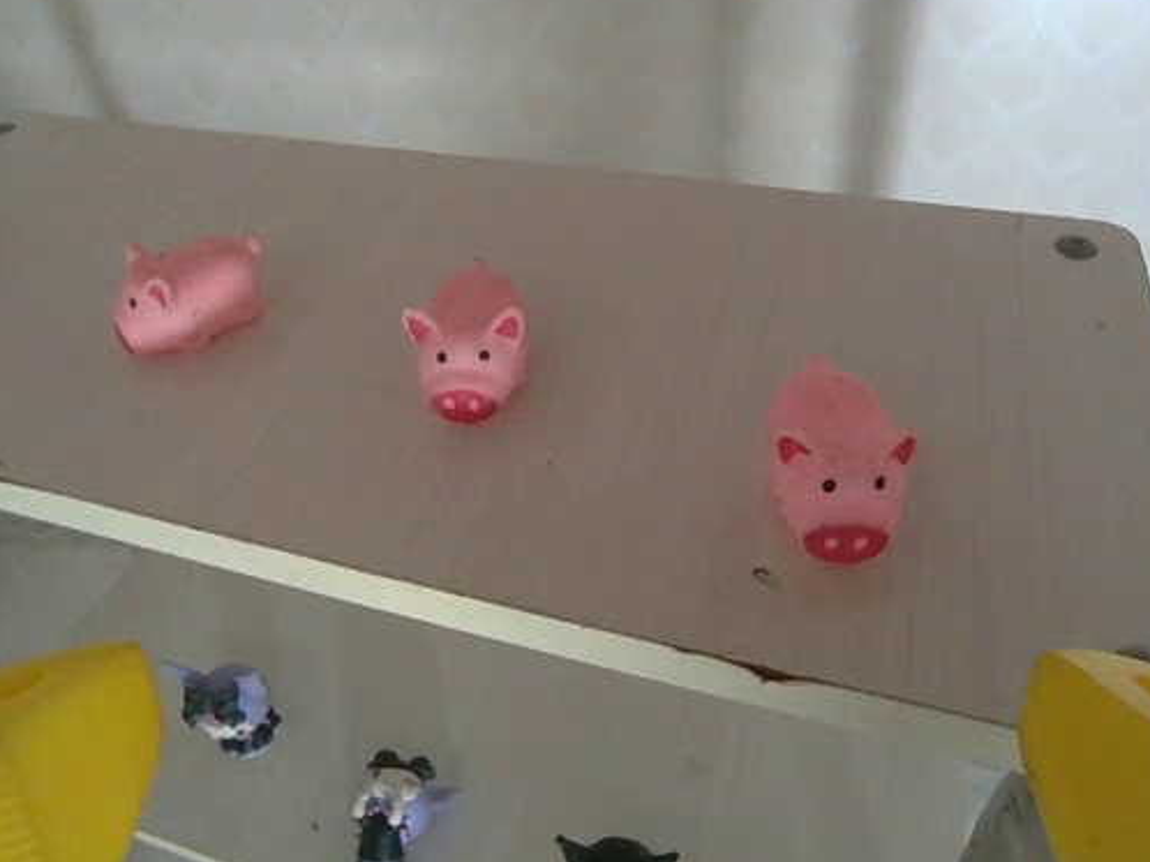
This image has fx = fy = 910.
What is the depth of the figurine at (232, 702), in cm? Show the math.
Physical span ~ 4.1 cm
Endpoints: (183, 719), (266, 691)
Span in the image = sqrt((266 - 183)**2 + (719 - 691)**2) = 88 px
Depth = focal length * physical span / span in the image = 910 * 4.1 / 88 = 42.4 cm
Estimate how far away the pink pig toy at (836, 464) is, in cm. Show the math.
Physical span ~ 4.1 cm
Endpoints: (777, 396), (895, 532)
Span in the image = sqrt((895 - 777)**2 + (532 - 396)**2) = 180 px
Depth = focal length * physical span / span in the image = 910 * 4.1 / 180 = 20.7 cm
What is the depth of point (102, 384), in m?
0.275
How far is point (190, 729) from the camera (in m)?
0.486
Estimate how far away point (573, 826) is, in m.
0.438
